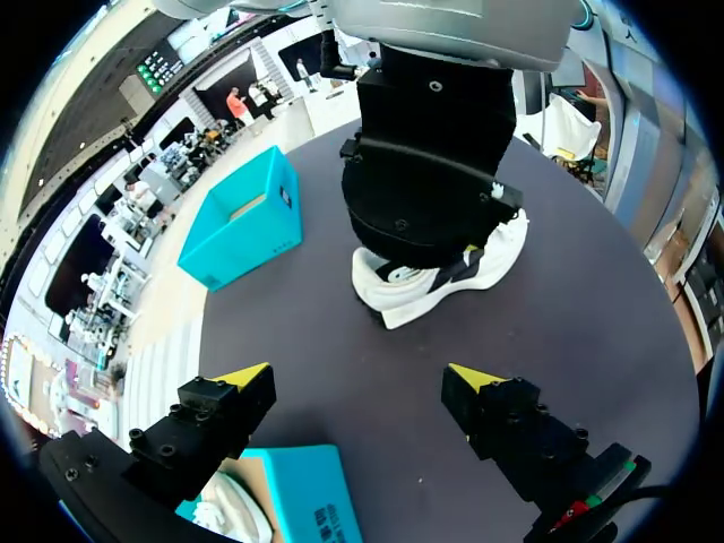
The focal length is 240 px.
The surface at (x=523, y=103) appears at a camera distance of 123.2 centimeters.
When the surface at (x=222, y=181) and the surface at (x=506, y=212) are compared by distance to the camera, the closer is the surface at (x=506, y=212).
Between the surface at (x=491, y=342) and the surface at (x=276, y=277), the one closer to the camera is the surface at (x=491, y=342).
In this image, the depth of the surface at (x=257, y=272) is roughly 53.3 centimeters.
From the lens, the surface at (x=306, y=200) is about 62.0 centimeters away.
